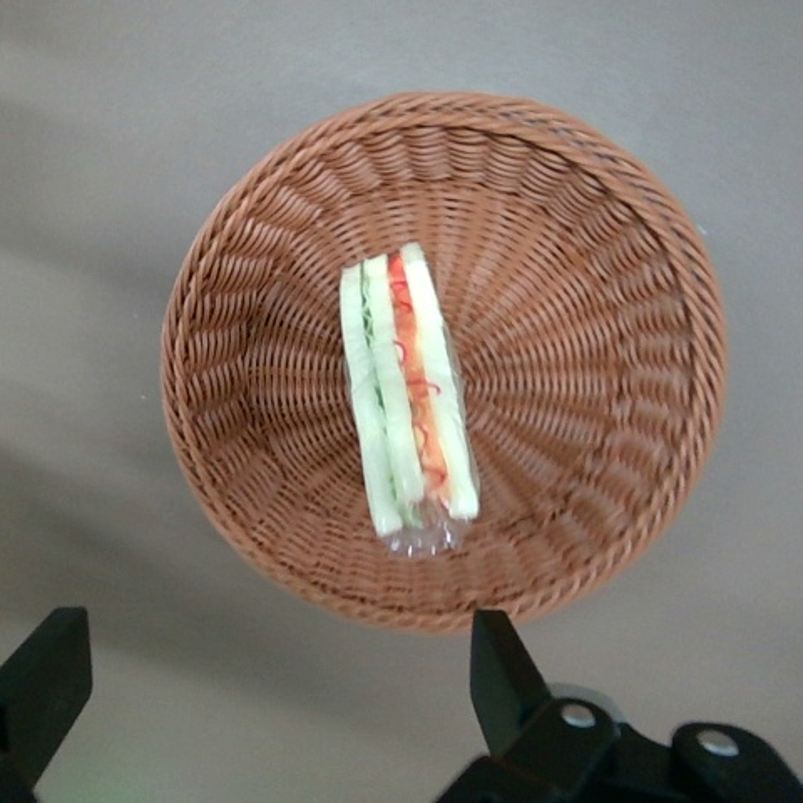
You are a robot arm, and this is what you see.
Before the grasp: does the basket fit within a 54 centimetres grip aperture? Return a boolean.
true
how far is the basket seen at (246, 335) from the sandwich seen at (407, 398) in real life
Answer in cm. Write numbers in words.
thirteen centimetres
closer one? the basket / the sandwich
the sandwich
